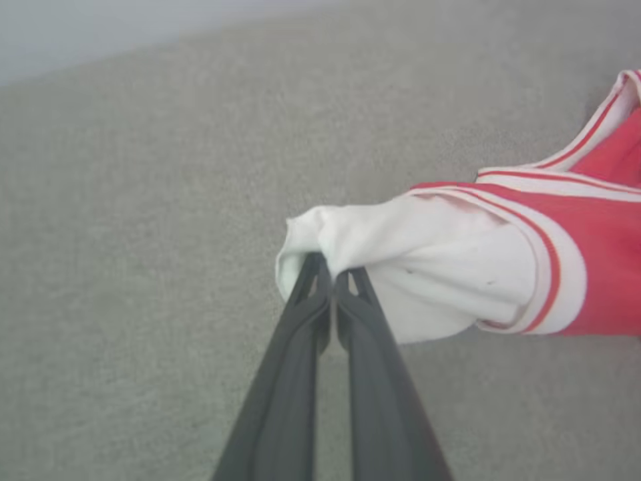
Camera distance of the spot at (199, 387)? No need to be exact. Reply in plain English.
By my estimate, the spot at (199, 387) is 7 inches from the camera.
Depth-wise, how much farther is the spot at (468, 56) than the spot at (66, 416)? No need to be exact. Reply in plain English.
The depth gap between the spot at (66, 416) and the farther spot at (468, 56) is 4 inches.
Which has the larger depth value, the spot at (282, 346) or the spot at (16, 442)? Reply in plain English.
Between the spot at (282, 346) and the spot at (16, 442), the greater distance from the camera belongs to the spot at (16, 442).
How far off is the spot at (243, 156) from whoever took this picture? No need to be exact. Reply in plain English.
The camera sees the spot at (243, 156) at a depth of 9 inches.
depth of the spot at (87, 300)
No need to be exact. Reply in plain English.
The distance between the camera and the spot at (87, 300) comes out to 8 inches.
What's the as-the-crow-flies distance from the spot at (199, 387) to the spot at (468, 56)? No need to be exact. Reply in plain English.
The spot at (199, 387) and the spot at (468, 56) sit about 12 inches from each other.
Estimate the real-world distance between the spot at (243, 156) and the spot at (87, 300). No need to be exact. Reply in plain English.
distance from the spot at (243, 156) to the spot at (87, 300) is roughly 5 inches
